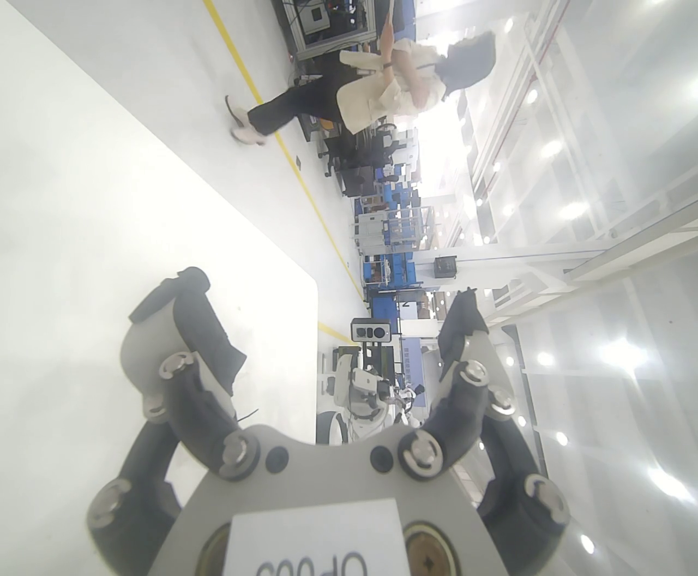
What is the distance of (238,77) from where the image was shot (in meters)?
1.70

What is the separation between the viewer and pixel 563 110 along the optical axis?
13.144 feet

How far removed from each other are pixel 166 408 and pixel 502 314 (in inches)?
300.11

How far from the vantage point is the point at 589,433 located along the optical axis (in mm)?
4323

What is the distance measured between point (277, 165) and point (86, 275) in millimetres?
2297

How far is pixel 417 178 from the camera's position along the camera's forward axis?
646.6 centimetres

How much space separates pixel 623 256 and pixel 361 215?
4595mm

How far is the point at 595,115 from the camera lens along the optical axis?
351.4 cm

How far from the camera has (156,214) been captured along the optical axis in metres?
0.31

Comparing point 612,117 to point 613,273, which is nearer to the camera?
point 612,117

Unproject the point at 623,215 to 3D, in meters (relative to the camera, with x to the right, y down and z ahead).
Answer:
(4.158, -1.026, 3.524)

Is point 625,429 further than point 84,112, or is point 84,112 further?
point 625,429

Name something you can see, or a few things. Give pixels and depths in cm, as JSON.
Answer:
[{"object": "white label", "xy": [310, 537], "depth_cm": 5.4}]

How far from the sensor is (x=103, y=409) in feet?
0.79

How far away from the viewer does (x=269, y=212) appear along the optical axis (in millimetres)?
2058

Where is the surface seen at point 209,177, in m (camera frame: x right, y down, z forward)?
(-0.720, -0.619, 1.390)

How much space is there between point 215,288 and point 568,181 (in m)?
5.86

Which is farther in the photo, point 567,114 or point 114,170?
point 567,114
